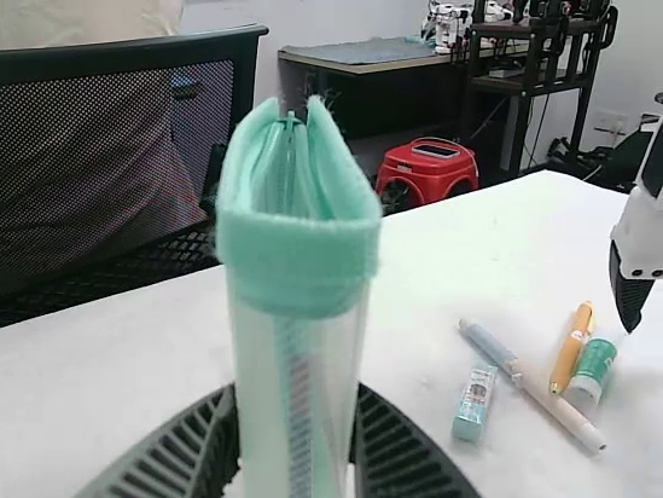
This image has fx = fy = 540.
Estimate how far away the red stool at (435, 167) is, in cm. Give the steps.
Physical span ≈ 42.3 cm
Edges: (377, 184), (473, 157)
Span in the image = √((473 - 377)² + (184 - 157)²) = 100 px
Depth = focal length · physical span / span in the image = 540 · 42.3 / 100 = 228.4 cm
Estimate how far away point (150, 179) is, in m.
0.762
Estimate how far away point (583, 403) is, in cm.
35.1
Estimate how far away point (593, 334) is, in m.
0.417
